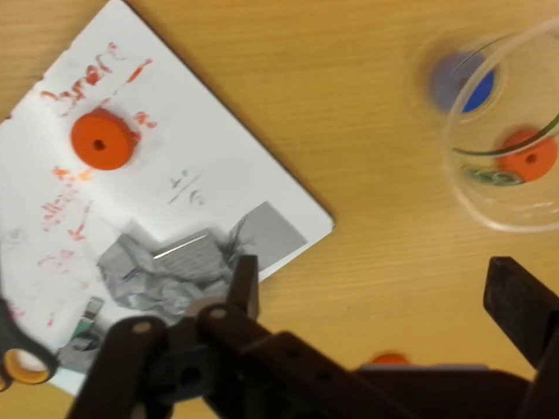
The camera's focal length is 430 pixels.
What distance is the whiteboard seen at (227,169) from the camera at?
Estimated at 291 millimetres.
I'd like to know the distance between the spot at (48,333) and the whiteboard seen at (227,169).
Around 218 millimetres.
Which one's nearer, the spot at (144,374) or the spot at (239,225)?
Looks like the spot at (144,374).
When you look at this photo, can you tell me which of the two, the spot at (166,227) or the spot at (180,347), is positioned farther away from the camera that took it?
It would be the spot at (166,227).
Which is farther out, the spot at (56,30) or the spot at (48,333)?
The spot at (48,333) is further.
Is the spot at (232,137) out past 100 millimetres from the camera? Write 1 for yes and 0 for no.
1
